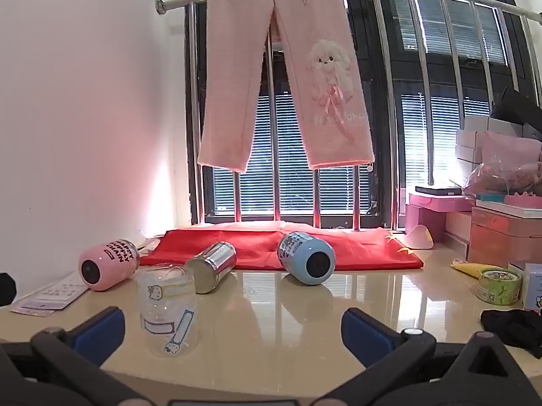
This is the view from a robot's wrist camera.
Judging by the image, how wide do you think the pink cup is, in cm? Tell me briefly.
Probably around 7.8 cm.
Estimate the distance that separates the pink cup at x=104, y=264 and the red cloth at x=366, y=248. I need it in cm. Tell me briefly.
Straight line: 60.3 cm.
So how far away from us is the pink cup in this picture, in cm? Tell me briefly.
Close to 56.6 cm.
